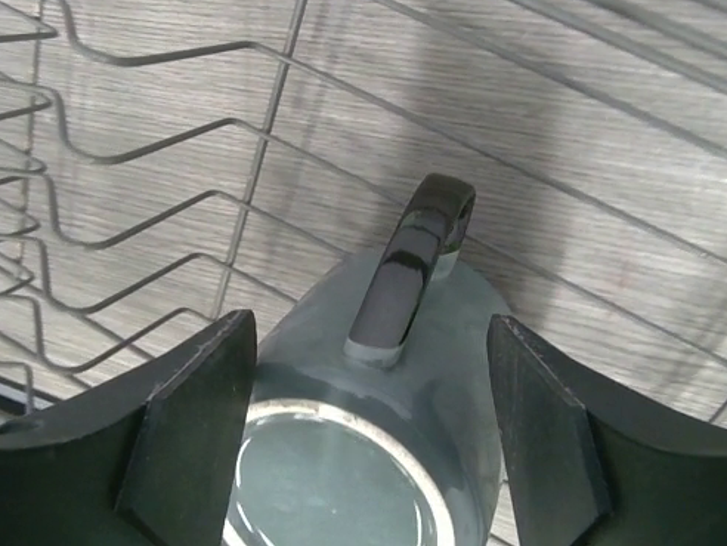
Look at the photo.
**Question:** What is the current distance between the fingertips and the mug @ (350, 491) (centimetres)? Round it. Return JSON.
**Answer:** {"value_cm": 4}

